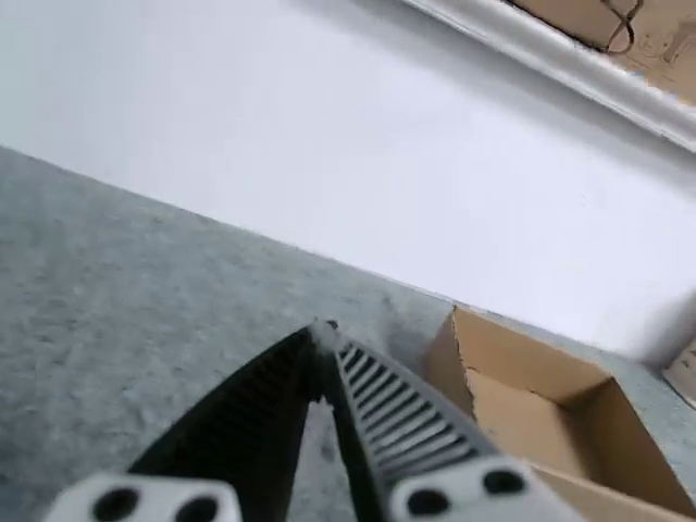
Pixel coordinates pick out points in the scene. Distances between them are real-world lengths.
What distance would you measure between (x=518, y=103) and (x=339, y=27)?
179mm

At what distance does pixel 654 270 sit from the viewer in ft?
1.856

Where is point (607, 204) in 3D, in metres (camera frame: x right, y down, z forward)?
(0.275, -0.060, 0.520)

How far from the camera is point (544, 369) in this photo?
42.4cm

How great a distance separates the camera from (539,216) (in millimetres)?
519

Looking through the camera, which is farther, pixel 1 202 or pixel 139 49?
pixel 139 49

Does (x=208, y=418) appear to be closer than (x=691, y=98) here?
Yes

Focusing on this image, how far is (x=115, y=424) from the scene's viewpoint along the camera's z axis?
0.249 m

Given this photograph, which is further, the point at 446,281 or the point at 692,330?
the point at 692,330

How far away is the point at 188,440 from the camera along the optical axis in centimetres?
8.8

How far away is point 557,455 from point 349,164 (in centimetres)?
30.5

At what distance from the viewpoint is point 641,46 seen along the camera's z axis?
18.01 inches

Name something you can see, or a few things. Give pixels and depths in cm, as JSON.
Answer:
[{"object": "wall", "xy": [327, 131], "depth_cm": 45.5}]

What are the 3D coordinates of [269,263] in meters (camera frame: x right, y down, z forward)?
(-0.072, 0.002, 0.450)

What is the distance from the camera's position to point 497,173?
1.613ft

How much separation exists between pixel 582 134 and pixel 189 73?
14.61 inches

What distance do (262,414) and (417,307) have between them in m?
0.411

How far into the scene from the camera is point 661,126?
46.4cm
